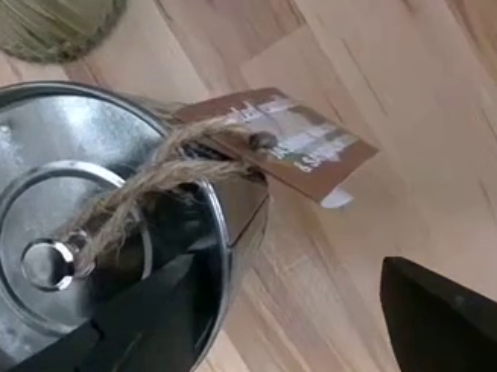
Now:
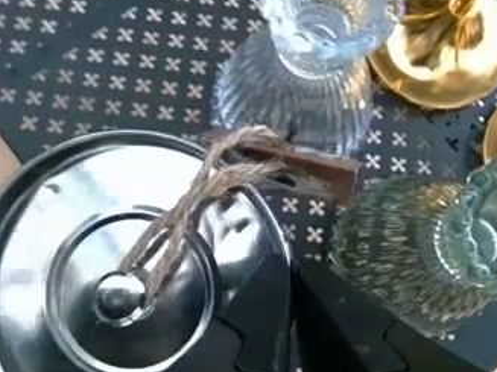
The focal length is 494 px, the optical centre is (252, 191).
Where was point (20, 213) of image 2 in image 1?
moved
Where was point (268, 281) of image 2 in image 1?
on the gripper
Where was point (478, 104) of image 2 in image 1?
out of view
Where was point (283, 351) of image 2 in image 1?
on the gripper
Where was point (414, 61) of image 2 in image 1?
out of view
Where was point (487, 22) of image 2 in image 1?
out of view
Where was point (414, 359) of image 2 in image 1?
on the gripper
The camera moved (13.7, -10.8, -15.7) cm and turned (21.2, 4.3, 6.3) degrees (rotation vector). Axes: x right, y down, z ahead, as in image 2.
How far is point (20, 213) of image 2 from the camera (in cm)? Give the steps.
In image 1: it moved, so can't triangulate
Depth ≈ 13.0 cm
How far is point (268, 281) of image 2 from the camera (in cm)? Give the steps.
In image 1: it moves with the camera, so can't triangulate
Depth ≈ 8.9 cm
